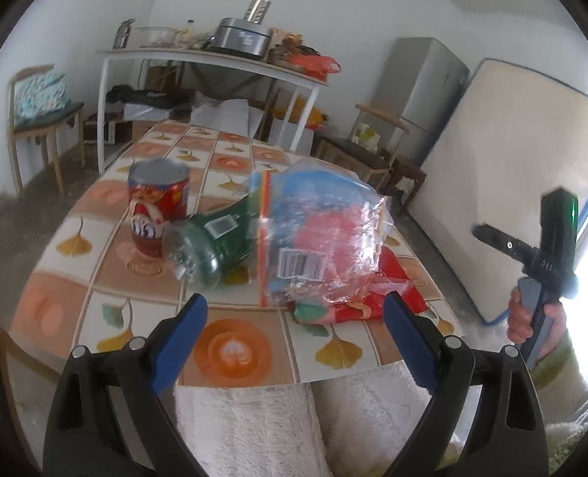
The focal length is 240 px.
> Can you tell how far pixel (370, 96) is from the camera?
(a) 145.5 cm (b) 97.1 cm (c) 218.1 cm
(c) 218.1 cm
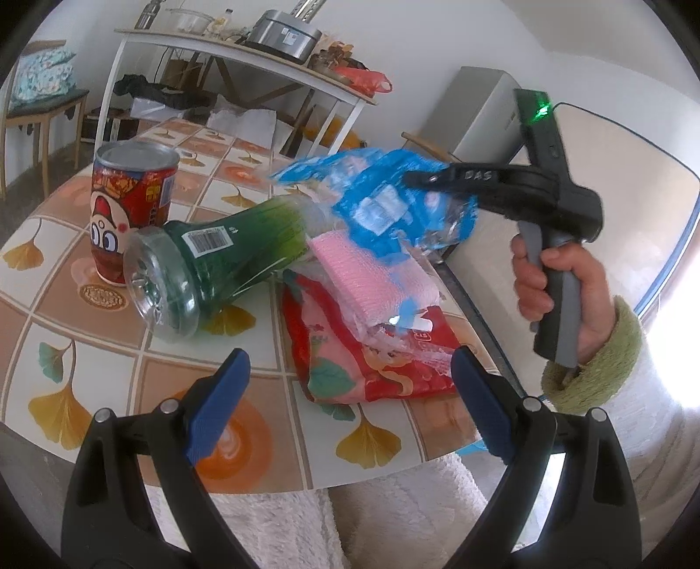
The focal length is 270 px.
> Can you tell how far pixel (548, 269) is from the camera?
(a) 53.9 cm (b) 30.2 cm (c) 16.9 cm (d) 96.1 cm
(c) 16.9 cm
